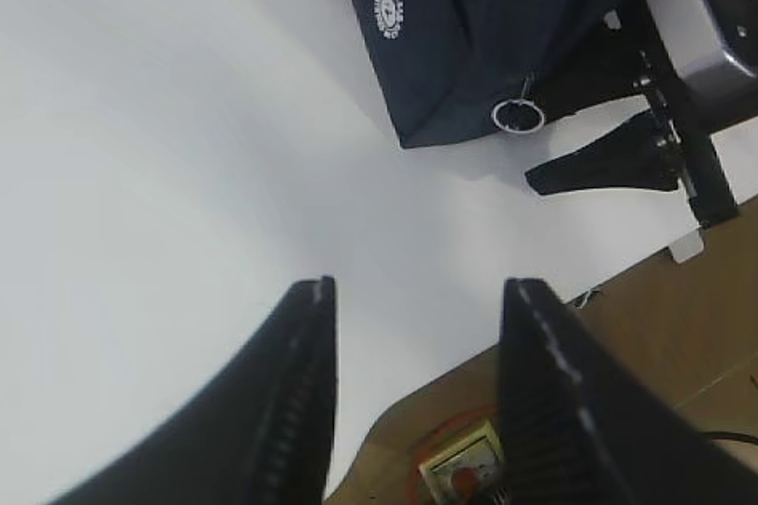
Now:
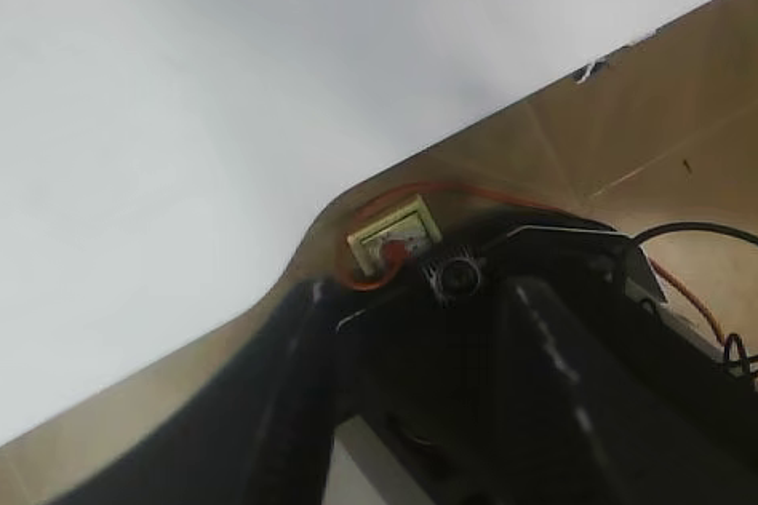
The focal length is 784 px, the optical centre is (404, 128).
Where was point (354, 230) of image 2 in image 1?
[425, 458]
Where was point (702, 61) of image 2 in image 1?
[755, 275]
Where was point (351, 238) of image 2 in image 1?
[422, 467]
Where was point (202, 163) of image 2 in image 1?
hidden
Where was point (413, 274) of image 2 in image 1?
[483, 502]
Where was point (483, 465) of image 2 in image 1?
out of view
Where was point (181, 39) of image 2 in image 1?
[271, 271]
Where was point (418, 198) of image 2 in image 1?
[486, 423]
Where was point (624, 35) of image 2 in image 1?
[617, 255]
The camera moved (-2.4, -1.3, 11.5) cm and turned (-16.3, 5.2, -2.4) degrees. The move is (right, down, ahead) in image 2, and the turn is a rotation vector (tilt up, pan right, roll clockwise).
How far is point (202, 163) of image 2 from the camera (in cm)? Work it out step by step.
Same point in image 1: hidden, so can't triangulate
Estimated depth ≈ 35.4 cm
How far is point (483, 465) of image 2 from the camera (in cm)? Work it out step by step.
Same point in image 1: out of view, so can't triangulate
Estimated depth ≈ 79.8 cm
